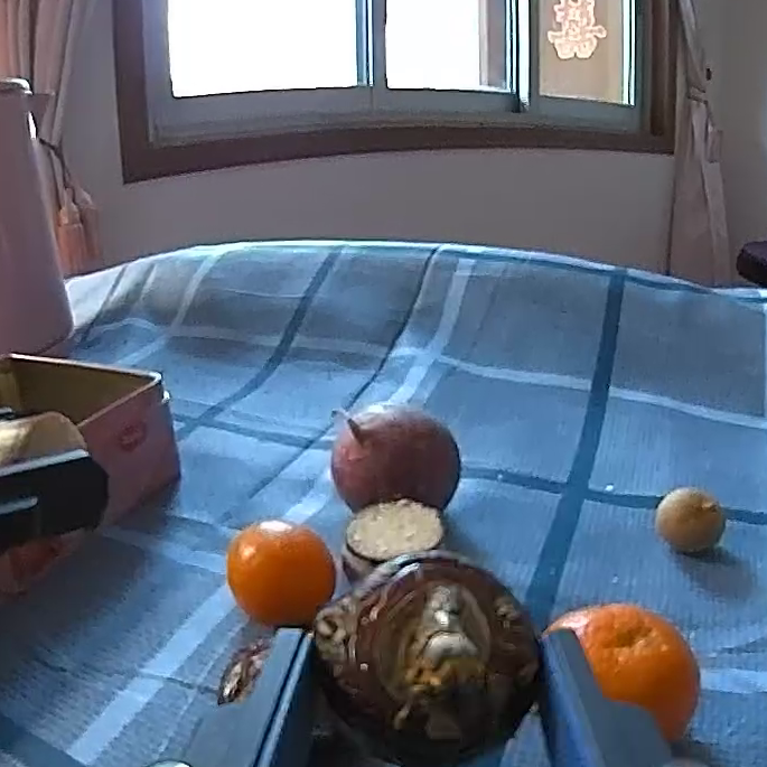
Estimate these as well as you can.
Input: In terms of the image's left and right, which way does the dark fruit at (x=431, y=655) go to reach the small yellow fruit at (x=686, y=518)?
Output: right
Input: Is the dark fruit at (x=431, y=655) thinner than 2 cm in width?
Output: no
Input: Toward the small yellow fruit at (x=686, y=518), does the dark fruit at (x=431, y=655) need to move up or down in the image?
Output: up
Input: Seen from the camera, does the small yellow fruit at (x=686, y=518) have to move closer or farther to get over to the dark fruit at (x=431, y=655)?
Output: closer
